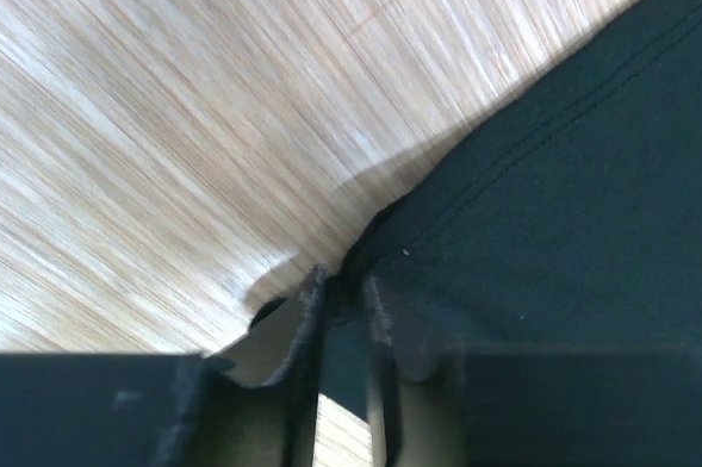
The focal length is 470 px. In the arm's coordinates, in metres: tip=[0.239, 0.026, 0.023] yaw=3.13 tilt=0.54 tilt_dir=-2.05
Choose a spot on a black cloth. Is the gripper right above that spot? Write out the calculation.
Black cloth: pixel (577, 222)
Where the gripper would land: (336, 254)
Offset right in the picture ≈ 0.094 m
Offset up in the picture ≈ 0.004 m
Picture right, in the arm's axes = (cos(yaw), sin(yaw)) = (cos(3.13), sin(3.13)) = (-1.000, 0.012)
Picture up, in the arm's axes = (-sin(yaw), cos(yaw)) = (-0.012, -1.000)
Move = offset right * picture right + offset up * picture up = 0.094 * (-1.000, 0.012) + 0.004 * (-0.012, -1.000) = (-0.094, -0.003) m
New position = tip + move = (0.239, 0.026) + (-0.094, -0.003) = (0.145, 0.023) m
Distance to move = sqrt((-0.094)^2 + (-0.003)^2) = 0.094 m
Lined up (within 0.02 m)? 0.094 >= 0.02, so no
